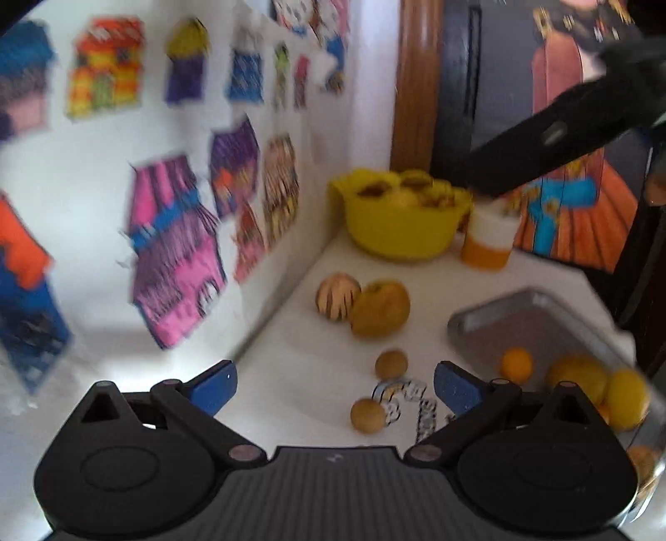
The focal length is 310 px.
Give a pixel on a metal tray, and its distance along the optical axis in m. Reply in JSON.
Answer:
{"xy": [537, 321], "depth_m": 0.326}

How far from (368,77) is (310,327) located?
0.437m

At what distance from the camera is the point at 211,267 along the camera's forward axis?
0.192 metres

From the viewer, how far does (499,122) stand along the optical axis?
1.911ft

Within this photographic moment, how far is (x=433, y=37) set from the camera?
370 millimetres

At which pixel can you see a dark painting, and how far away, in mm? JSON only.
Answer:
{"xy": [583, 208], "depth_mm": 619}

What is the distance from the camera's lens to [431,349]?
290mm

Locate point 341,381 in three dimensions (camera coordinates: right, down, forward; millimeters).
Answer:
(5, 77, 252)

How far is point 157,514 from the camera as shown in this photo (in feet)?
0.119

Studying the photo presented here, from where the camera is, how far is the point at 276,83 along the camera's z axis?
21.2 cm

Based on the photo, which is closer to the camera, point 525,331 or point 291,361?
point 291,361

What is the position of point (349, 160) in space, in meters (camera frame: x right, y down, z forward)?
(0.023, -0.218, 0.491)

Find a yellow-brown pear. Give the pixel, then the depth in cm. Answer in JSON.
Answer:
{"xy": [380, 309], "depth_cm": 27.8}

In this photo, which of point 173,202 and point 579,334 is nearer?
point 173,202

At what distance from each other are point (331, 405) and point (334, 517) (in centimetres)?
19.5

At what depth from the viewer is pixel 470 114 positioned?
0.594 metres

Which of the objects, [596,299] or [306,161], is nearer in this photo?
[306,161]

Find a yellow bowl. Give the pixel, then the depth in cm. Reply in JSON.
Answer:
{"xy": [400, 233], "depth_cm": 38.2}

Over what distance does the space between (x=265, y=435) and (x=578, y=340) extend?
1.203 ft

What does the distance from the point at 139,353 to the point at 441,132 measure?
0.736 m

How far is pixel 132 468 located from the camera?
4.5 cm

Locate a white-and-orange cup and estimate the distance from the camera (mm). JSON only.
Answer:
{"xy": [491, 241], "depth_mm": 398}

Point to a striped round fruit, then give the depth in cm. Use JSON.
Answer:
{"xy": [337, 295], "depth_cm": 30.2}
